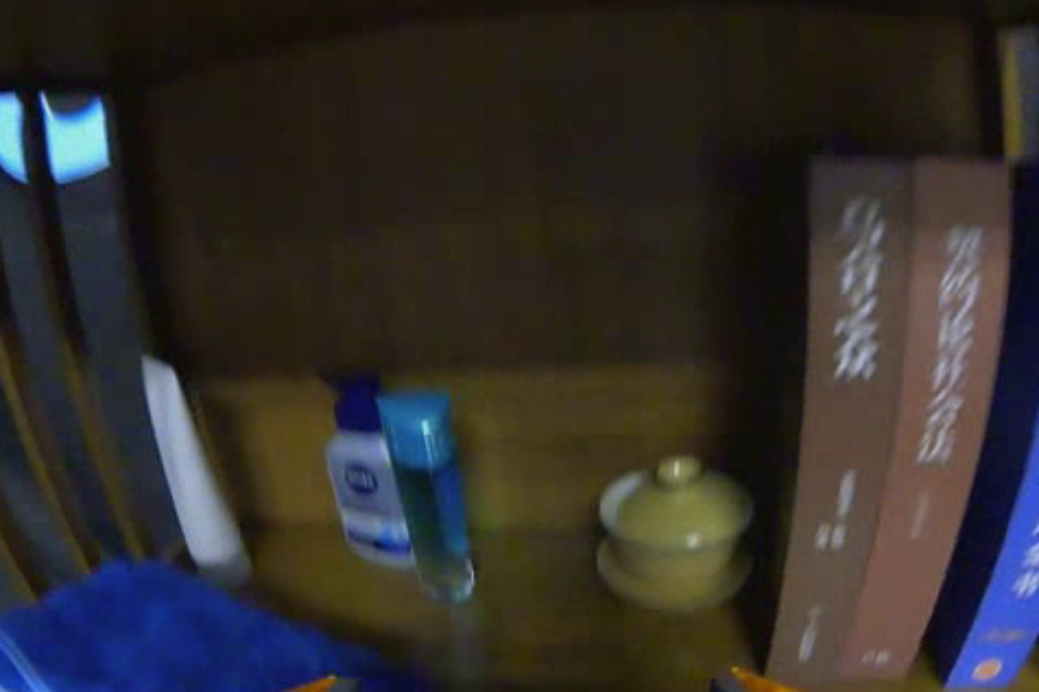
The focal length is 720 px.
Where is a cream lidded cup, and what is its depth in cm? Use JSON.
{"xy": [675, 531], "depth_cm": 34.5}
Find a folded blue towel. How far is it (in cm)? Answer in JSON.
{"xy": [147, 679], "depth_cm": 24.6}
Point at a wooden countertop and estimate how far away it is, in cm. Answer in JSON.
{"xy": [542, 623], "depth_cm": 37.0}
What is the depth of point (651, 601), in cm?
36.6
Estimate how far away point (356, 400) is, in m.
0.388
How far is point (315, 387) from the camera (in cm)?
43.8
